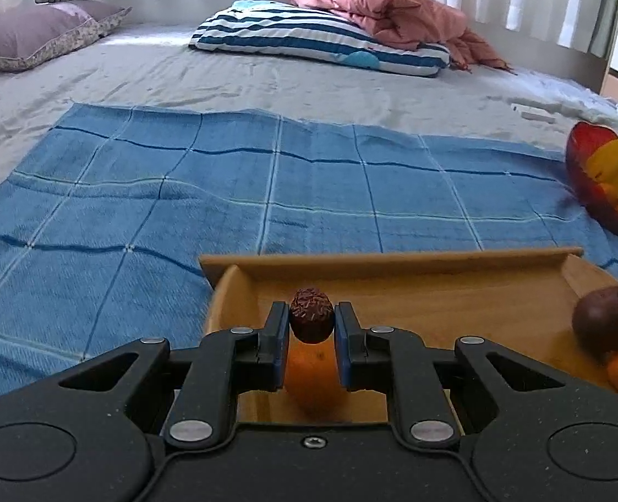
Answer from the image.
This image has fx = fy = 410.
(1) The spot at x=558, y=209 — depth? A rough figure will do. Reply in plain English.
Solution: The camera is separated from the spot at x=558, y=209 by 47 centimeters.
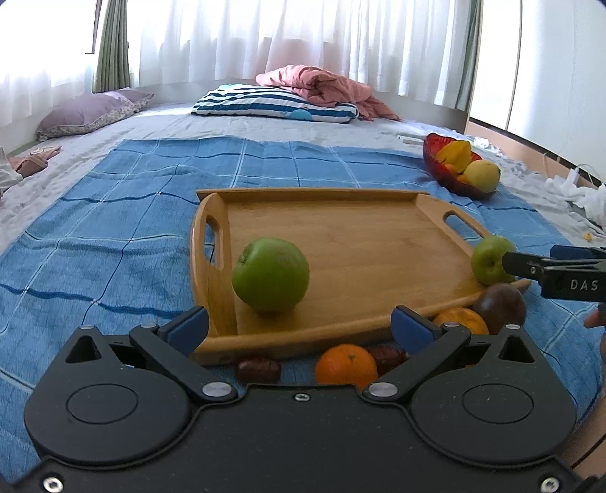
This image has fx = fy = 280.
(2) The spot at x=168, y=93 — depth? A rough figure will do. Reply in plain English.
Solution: The camera is separated from the spot at x=168, y=93 by 141 centimeters.
